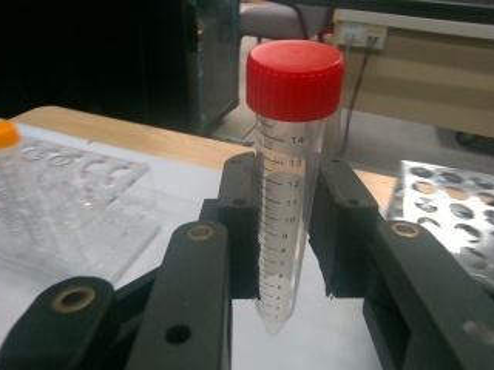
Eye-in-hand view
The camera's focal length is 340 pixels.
The red cap at (294, 73) is approximately 1.9 cm in width.
The distance from the camera to the red cap at (294, 73) is 6.2 cm.
